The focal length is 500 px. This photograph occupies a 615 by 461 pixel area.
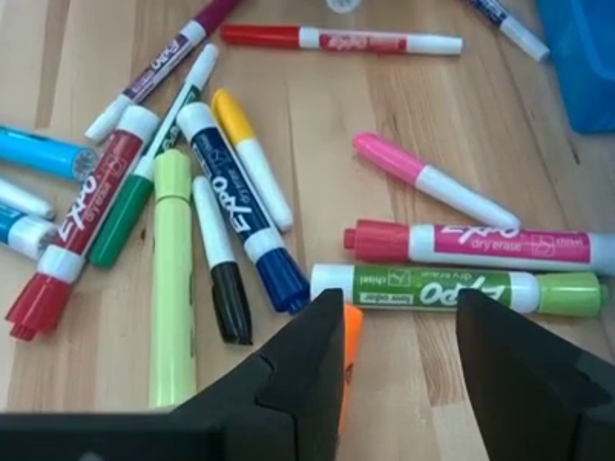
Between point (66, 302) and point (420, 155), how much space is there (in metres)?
0.180

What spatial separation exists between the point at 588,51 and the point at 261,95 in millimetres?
161

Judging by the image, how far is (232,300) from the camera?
216 millimetres

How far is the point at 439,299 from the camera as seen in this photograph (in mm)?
200

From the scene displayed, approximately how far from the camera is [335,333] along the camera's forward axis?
0.085 meters

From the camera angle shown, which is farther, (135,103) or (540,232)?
(135,103)

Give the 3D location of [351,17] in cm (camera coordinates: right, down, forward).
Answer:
(2.7, -12.5, 28.9)

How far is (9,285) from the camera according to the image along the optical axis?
0.247m

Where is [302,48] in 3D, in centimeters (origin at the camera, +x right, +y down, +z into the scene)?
(-0.2, -10.4, 28.4)

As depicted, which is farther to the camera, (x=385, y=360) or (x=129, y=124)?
(x=129, y=124)

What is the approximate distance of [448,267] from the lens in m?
0.215

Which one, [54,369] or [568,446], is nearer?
[568,446]

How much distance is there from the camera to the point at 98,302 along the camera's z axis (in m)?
0.236

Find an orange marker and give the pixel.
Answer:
(350, 330)

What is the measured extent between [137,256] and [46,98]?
0.397ft

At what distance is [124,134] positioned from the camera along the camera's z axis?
0.255 m

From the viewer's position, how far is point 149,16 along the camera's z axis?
31.1 centimetres

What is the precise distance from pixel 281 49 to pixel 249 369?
0.811 ft
